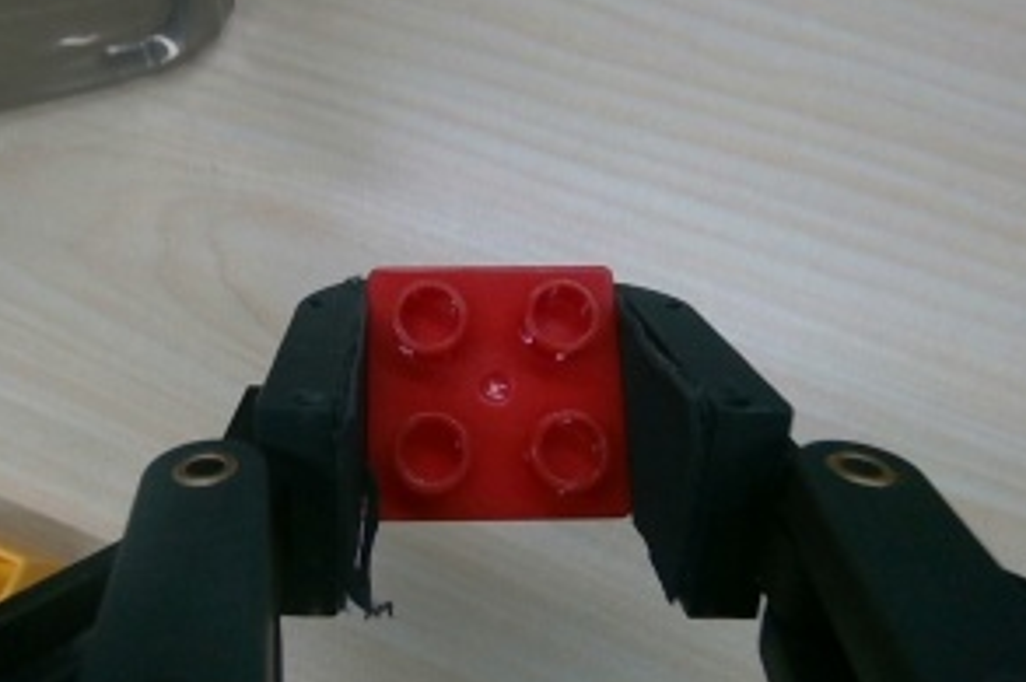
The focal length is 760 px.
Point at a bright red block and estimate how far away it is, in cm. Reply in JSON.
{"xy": [491, 337], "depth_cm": 9.5}
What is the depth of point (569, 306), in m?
0.096
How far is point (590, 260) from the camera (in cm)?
18.2
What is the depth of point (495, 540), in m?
0.156
